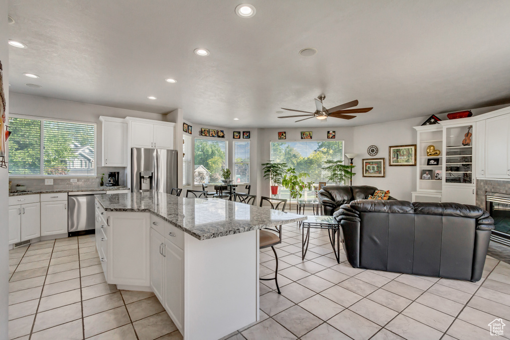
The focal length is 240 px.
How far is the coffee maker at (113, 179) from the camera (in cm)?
513.7
